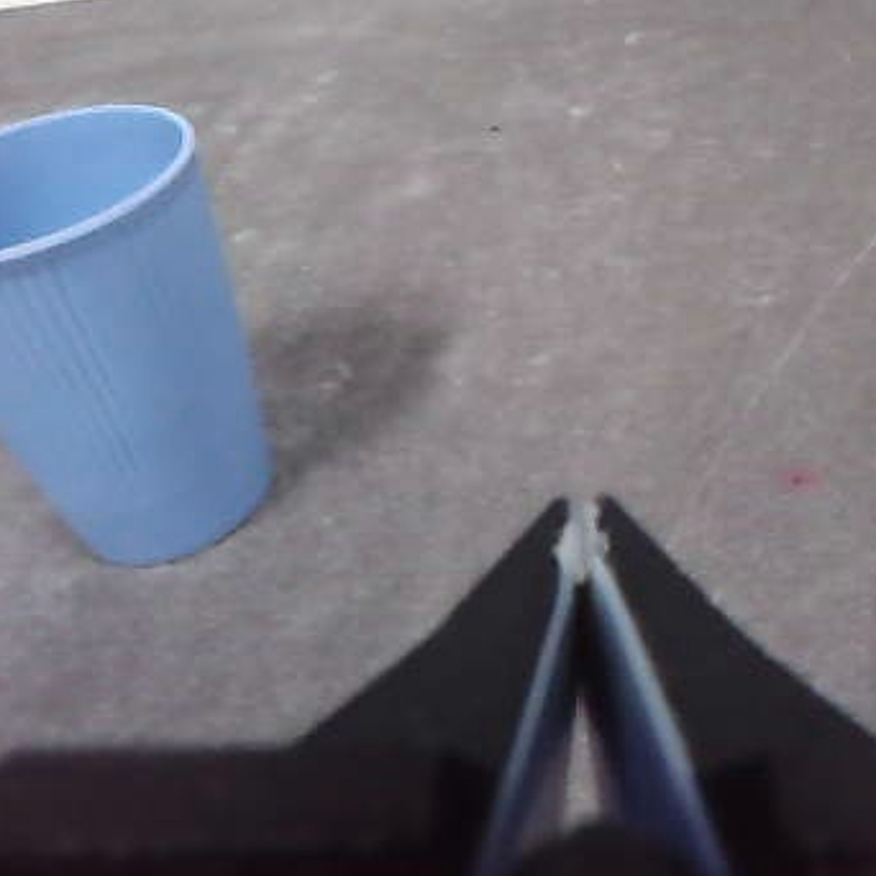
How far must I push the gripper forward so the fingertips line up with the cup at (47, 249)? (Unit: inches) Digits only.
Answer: 4.9
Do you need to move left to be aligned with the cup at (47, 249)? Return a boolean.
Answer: True
